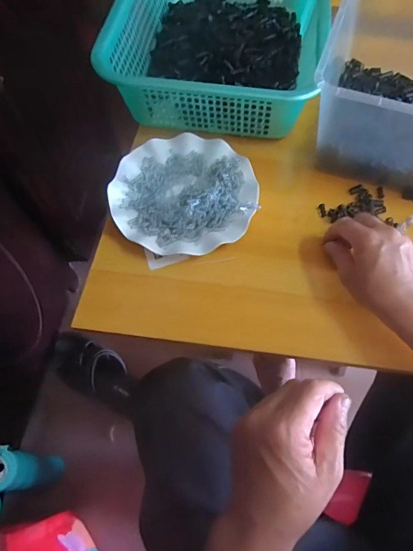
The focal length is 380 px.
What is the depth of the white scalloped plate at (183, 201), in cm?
50.0
